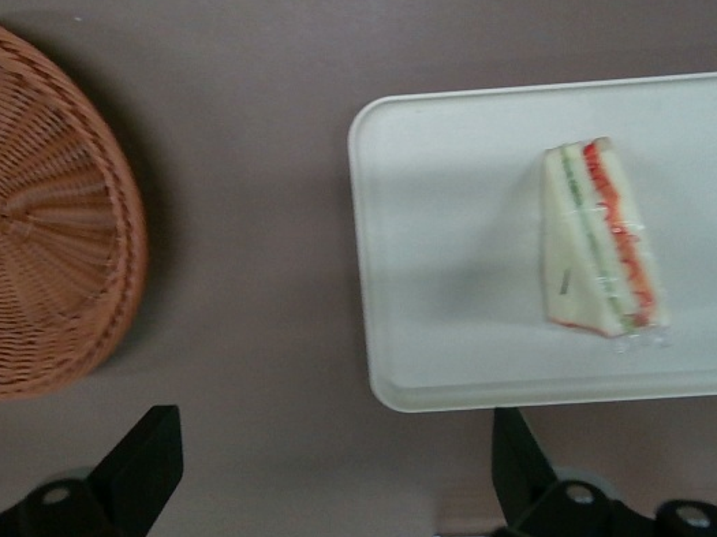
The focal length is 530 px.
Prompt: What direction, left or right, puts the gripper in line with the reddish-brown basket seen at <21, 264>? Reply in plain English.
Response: Aligning the TCP with the reddish-brown basket seen at <21, 264> requires a shift to the left.

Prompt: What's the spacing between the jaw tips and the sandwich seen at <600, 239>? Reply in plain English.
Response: The sandwich seen at <600, 239> is located 25.3 cm from the end effector's fingertips.

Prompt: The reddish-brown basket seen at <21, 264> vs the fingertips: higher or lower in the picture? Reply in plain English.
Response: The reddish-brown basket seen at <21, 264> is higher in the picture.

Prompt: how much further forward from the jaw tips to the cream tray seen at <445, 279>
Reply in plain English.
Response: The cream tray seen at <445, 279> lies ahead of the gripper tips, along the gripper axis, by 26.7 cm.

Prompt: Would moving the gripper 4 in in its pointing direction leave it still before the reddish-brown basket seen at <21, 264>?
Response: Yes

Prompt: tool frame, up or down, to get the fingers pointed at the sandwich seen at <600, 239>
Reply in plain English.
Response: In the end effector's frame, pointing straight at the sandwich seen at <600, 239> requires the gripper to move up.

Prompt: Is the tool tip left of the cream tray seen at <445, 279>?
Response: Yes

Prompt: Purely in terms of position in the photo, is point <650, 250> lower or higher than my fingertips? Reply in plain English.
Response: Point <650, 250> is higher in the photo.

